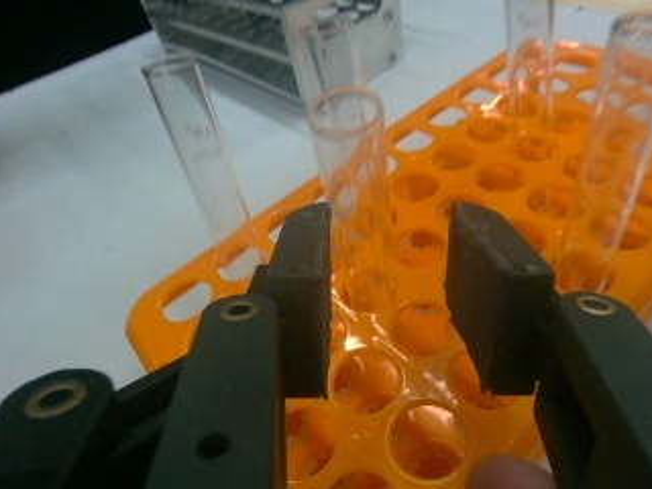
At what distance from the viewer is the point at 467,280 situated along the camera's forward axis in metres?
0.088

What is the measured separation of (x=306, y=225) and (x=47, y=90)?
473 millimetres

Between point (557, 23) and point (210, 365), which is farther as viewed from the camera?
point (557, 23)

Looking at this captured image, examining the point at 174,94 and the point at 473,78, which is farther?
the point at 473,78

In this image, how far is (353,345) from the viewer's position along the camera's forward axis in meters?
0.127

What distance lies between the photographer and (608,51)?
9.0cm

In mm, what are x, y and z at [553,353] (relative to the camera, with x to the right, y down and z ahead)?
(38, 18, 71)

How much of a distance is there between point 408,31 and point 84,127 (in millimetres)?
287

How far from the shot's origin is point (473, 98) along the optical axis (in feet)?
0.731

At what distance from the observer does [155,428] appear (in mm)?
67

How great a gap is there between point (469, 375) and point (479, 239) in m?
0.047

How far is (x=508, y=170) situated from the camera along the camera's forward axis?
0.164m

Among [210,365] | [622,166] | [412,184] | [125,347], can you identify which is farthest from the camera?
[125,347]

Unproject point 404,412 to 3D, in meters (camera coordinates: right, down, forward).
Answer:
(0.020, 0.043, 0.111)

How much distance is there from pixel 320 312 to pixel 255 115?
0.937 feet

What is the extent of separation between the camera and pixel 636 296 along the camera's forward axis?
0.387 ft

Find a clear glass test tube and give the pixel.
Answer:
(349, 172)

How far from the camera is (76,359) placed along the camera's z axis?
21.2 centimetres
